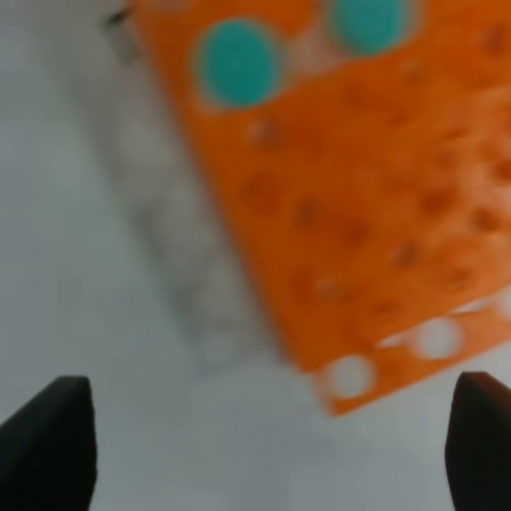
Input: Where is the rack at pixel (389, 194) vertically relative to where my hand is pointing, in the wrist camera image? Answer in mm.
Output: Up by 4 mm
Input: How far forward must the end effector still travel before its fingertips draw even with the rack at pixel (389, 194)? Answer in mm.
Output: 133 mm
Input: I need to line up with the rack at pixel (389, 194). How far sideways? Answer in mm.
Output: Right by 48 mm
